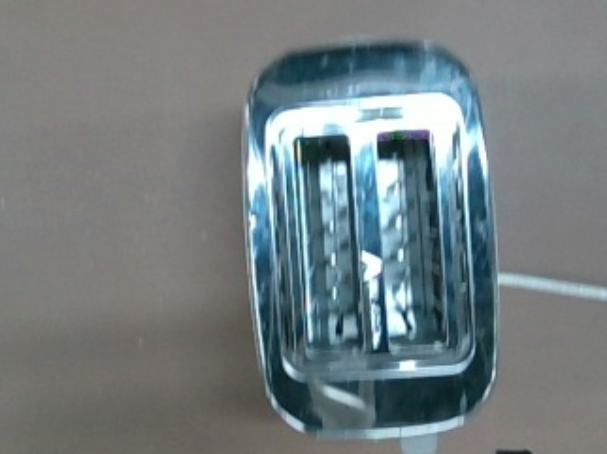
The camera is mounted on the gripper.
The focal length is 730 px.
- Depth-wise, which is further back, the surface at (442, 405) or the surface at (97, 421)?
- The surface at (97, 421)
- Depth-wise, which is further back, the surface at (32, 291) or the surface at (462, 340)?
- The surface at (32, 291)
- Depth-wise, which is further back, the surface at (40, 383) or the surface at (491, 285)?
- The surface at (40, 383)
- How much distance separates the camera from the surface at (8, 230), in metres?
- 0.655 m
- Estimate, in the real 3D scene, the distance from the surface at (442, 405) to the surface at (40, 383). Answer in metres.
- 0.379 m
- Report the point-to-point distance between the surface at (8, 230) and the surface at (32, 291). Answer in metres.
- 0.058 m
